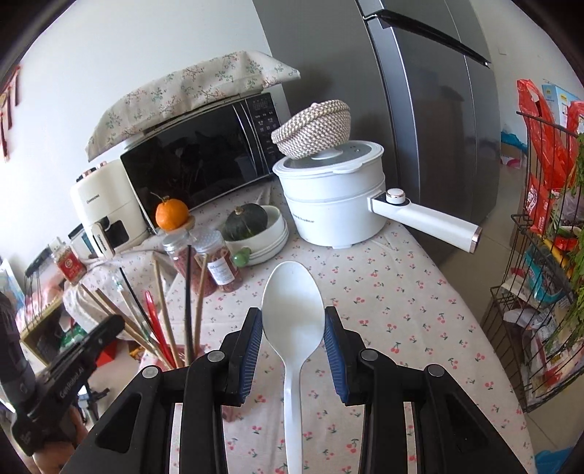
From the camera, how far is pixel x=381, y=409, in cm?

about 5.2 centimetres

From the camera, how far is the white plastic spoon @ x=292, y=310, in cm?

about 12.8 centimetres

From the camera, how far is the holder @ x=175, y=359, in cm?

about 20.5 centimetres

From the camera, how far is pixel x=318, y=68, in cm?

about 50.4 centimetres

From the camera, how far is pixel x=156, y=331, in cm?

about 22.0 centimetres

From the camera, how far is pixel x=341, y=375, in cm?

about 7.4 centimetres

